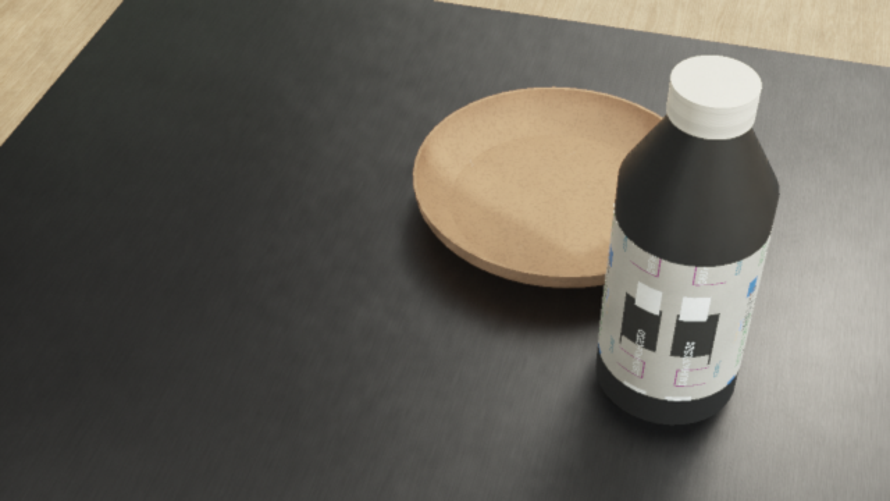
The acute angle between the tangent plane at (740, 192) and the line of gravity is 29 deg.
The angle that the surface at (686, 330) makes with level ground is 90 deg.
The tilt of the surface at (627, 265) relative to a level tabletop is 90 deg.
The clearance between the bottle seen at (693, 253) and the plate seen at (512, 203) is 1.4 centimetres.
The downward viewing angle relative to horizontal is 43 deg.
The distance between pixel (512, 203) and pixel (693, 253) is 16.8 centimetres.
